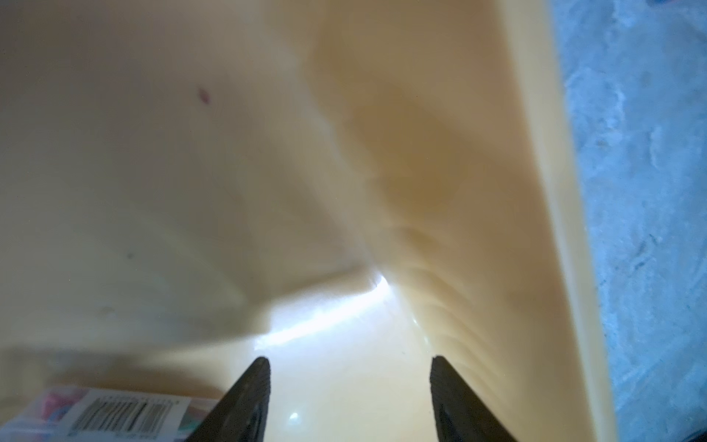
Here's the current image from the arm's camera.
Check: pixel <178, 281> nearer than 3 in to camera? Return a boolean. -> False
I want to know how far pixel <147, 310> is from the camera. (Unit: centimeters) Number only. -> 10.1
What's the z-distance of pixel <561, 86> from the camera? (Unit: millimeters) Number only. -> 115
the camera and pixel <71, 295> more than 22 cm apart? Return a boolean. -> False
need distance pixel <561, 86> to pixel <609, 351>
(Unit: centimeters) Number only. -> 18.9
